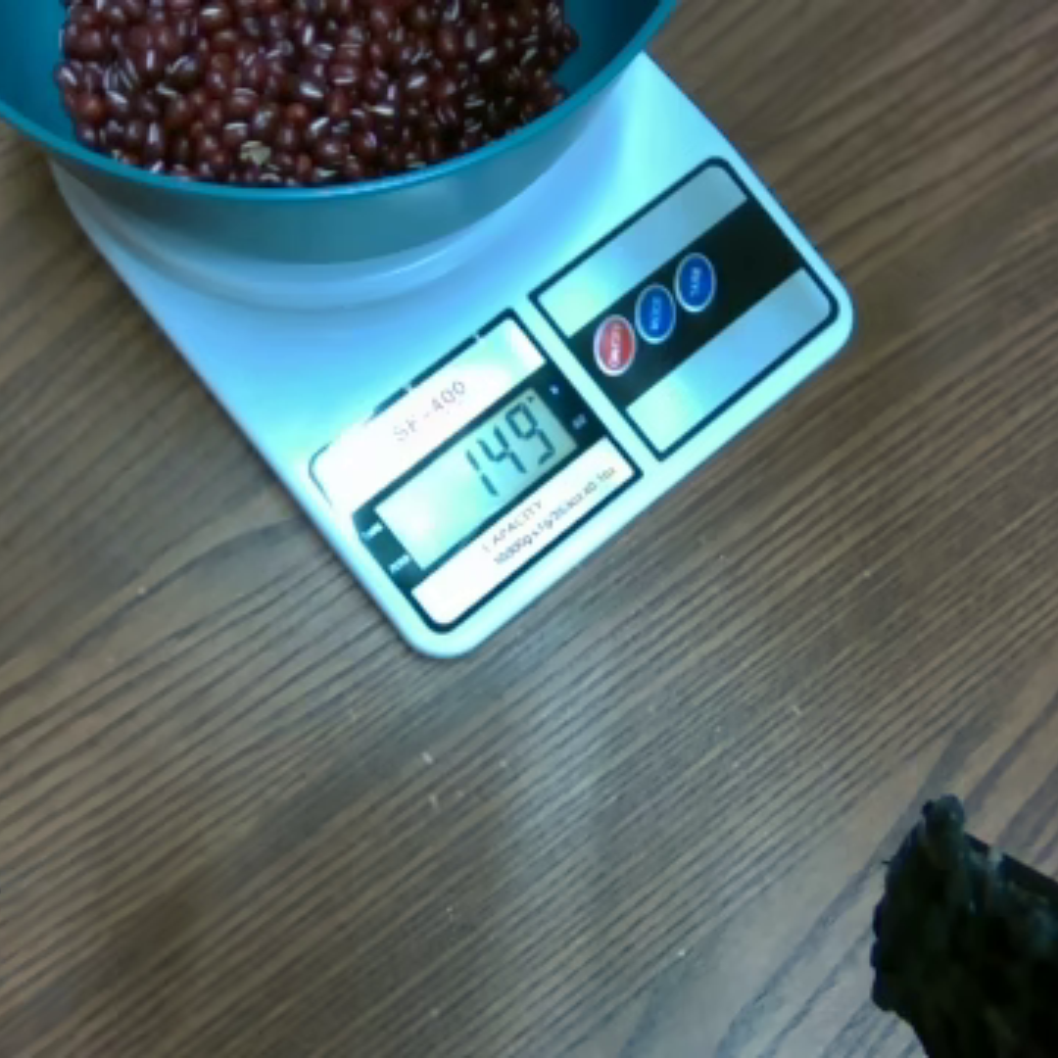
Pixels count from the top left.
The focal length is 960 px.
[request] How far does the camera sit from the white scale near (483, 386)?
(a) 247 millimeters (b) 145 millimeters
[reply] (a) 247 millimeters
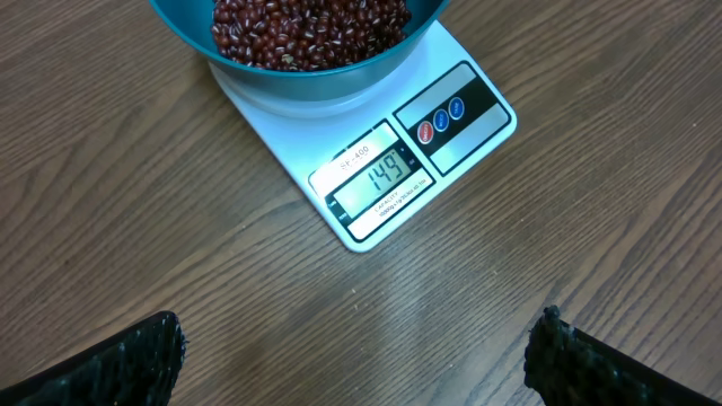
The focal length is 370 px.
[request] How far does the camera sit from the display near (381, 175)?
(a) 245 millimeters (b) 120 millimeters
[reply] (a) 245 millimeters
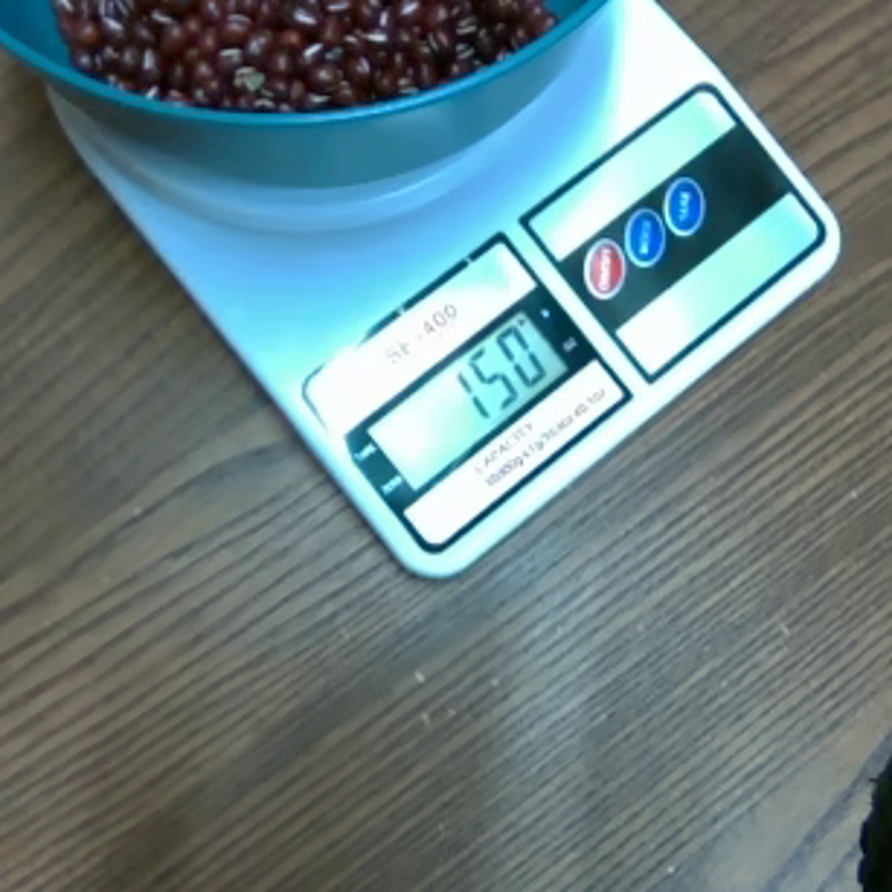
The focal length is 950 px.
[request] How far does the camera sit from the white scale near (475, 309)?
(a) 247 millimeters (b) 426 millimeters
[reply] (a) 247 millimeters
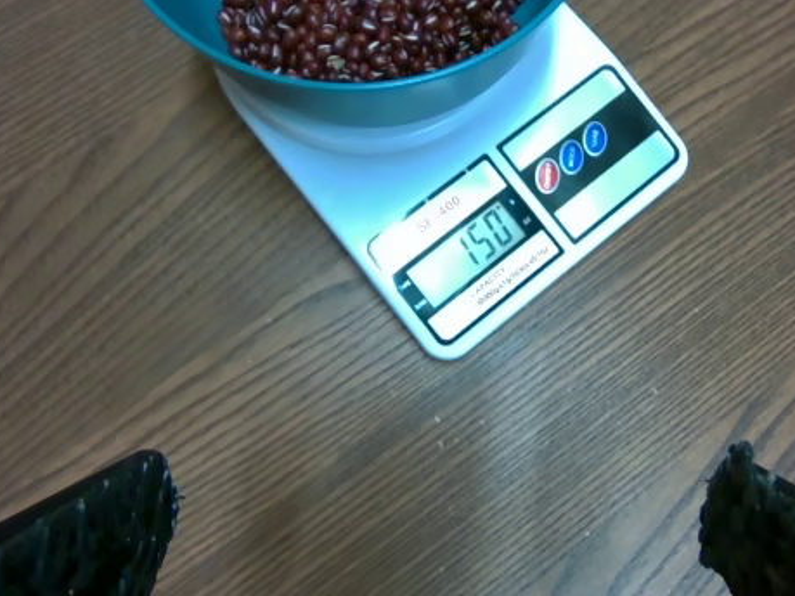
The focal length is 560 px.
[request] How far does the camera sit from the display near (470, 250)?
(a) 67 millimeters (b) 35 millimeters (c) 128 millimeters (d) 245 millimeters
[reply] (d) 245 millimeters
